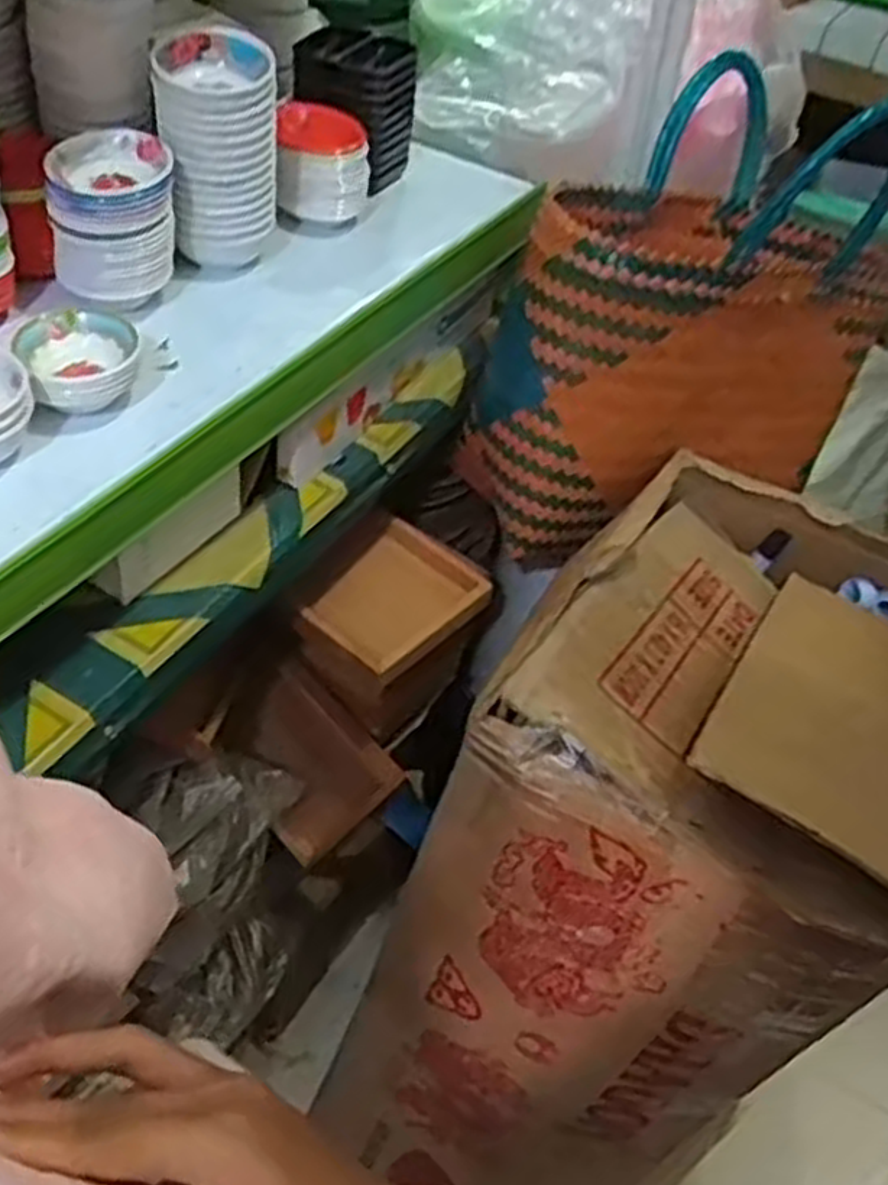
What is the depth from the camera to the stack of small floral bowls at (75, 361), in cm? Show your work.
Opposite edges: (11, 348), (140, 348)
Physical span across the line of sight ≈ 8.9 cm
Apparent span = 140 − 11 = 129 px
Focal length ≈ 1010 px
Depth = focal length × physical span ÷ apparent span = 1010 × 8.9 ÷ 129 = 69.7 cm
